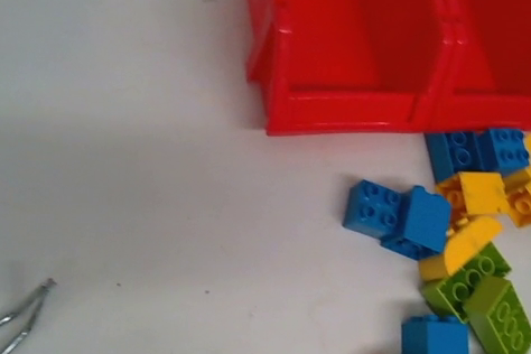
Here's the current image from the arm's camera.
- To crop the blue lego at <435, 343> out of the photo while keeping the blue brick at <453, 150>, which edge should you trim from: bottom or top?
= bottom
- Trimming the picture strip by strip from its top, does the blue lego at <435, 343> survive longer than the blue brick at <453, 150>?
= yes
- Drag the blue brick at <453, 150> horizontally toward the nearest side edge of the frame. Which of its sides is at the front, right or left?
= right
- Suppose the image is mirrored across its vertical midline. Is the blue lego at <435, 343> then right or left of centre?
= left
